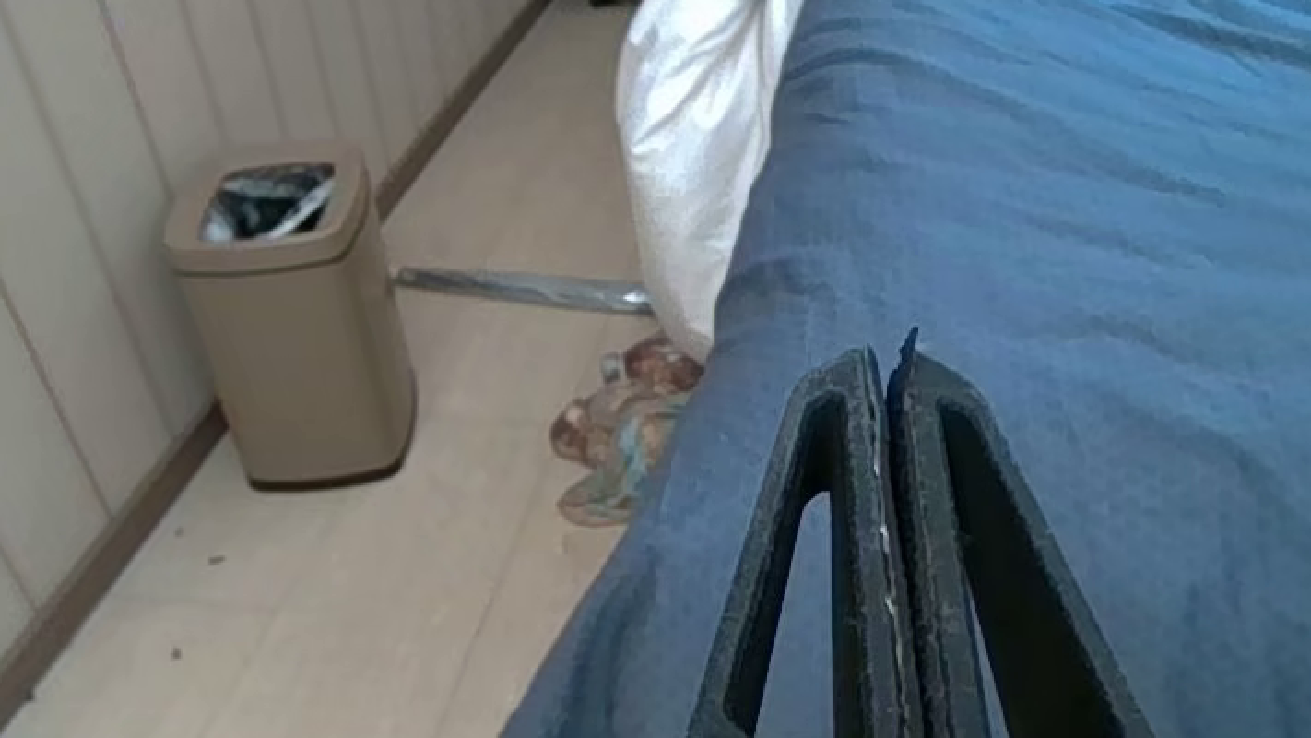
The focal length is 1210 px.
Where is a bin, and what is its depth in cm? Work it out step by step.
Position in the image: (286, 294)
Edge pixels: (251, 150), (330, 484)
Size in the image = √((330 - 251)² + (484 - 150)²) = 343 px
Physical size ≈ 29.7 cm
Depth = focal length · physical size / size in the image = 1210 · 29.7 / 343 = 104.8 cm
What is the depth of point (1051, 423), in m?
0.388
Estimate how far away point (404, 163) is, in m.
1.455
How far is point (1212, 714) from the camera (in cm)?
36.3
